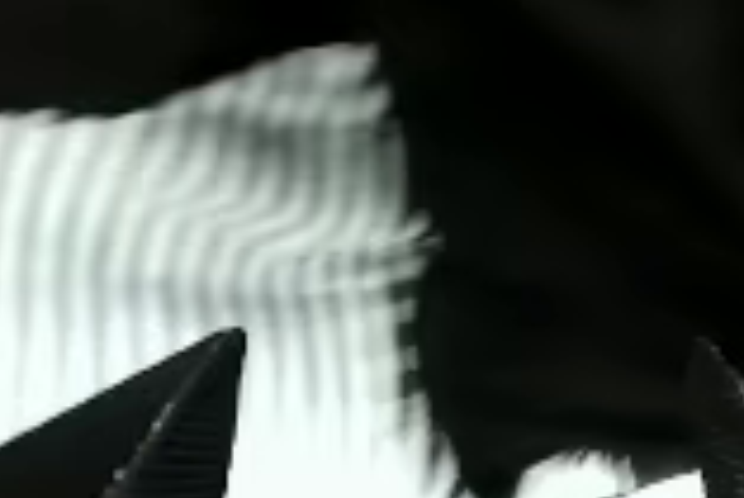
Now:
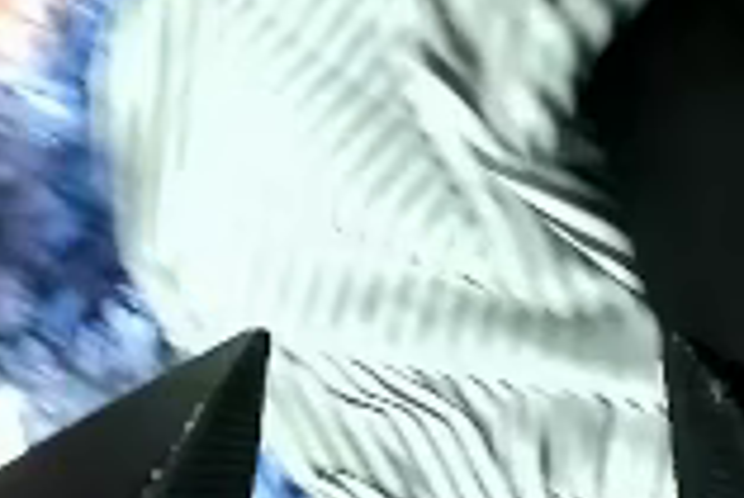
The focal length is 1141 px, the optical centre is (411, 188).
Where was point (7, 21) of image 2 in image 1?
out of view
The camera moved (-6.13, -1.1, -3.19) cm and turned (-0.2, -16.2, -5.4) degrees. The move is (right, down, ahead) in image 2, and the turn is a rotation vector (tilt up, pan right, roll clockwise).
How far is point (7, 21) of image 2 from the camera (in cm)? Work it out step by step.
In image 1: out of view, so can't triangulate
Depth: about 36.5 cm
